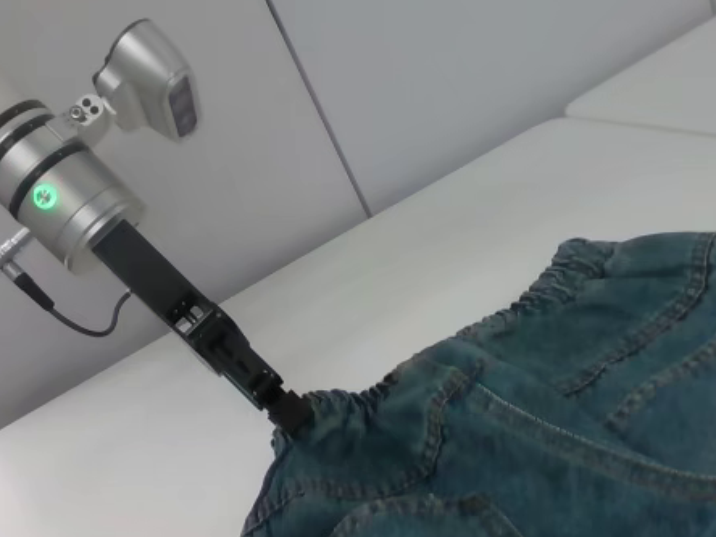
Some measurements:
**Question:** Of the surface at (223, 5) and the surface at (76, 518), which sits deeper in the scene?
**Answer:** the surface at (223, 5)

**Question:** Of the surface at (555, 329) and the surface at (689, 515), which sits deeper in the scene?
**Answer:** the surface at (555, 329)

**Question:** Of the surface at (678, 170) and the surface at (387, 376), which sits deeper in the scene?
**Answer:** the surface at (678, 170)

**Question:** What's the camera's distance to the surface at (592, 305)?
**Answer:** roughly 0.549 m

